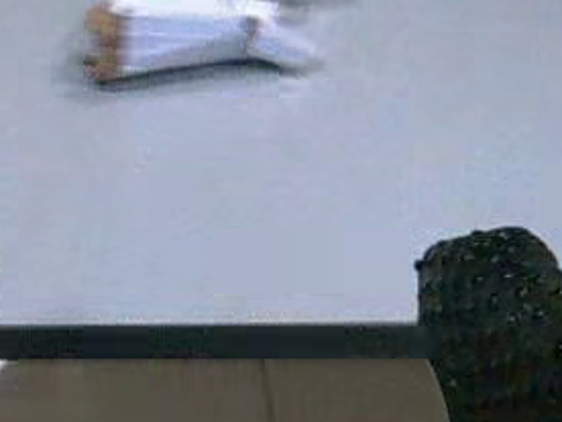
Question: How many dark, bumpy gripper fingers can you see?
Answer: There is one dark, bumpy gripper finger in view.

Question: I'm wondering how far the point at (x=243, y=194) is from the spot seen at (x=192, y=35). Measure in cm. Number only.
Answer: 8.2

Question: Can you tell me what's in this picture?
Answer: A blurry white item with a brownish end lies on a pale table with a dark edge, with a black textured gripper finger at the lower right.

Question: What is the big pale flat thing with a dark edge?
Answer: A tabletop.

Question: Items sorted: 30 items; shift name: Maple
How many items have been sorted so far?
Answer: 30 items

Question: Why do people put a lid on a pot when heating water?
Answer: A lid keeps heat in, so the water boils sooner.

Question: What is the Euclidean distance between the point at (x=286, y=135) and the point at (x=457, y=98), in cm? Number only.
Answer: 7.4

